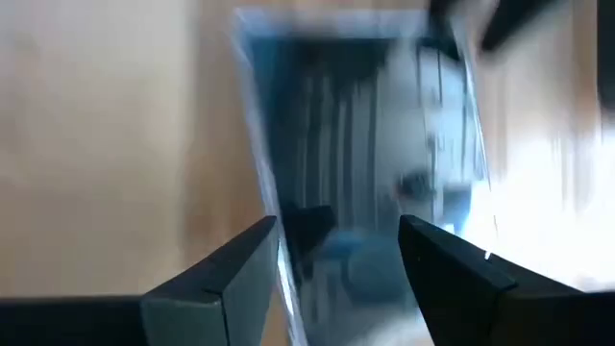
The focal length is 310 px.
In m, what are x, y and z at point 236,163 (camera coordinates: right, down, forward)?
(-0.030, -0.004, 0.125)

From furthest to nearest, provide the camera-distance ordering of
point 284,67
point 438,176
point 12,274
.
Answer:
point 438,176
point 284,67
point 12,274

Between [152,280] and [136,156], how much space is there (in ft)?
0.146

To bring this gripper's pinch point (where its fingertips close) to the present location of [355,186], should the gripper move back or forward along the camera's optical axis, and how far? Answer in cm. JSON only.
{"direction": "forward", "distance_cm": 4.0}

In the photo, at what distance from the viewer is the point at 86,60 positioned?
10.4cm

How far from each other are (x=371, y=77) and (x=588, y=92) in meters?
0.227

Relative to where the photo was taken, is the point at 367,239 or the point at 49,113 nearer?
the point at 49,113

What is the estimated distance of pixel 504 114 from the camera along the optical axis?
204 mm

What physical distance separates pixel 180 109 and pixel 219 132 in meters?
0.017

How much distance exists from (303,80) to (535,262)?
206 millimetres

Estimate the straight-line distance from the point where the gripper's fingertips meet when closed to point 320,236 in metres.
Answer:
0.033

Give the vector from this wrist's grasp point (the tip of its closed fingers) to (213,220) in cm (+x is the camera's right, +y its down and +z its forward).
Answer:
(-4.8, 0.0, 1.1)

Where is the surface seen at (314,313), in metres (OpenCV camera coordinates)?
(0.002, 0.062, 0.138)

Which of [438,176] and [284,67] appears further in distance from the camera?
[438,176]

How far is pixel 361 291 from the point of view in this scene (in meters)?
0.149

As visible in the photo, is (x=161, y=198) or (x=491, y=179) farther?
(x=491, y=179)

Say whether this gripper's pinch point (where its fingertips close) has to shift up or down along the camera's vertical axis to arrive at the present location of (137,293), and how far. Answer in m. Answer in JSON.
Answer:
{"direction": "down", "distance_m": 0.023}

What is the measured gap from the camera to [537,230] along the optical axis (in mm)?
217

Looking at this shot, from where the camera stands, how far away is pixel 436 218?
17.4 centimetres

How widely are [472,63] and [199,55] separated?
16.0 centimetres

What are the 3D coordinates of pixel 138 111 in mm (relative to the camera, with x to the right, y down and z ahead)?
(-61, -22, 110)

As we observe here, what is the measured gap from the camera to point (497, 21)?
0.171 m

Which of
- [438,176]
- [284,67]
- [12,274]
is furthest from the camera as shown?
[438,176]

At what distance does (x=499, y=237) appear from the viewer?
19.8 cm

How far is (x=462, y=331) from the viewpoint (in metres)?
0.069

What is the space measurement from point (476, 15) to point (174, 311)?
0.228m

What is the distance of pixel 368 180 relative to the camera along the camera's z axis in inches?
6.02
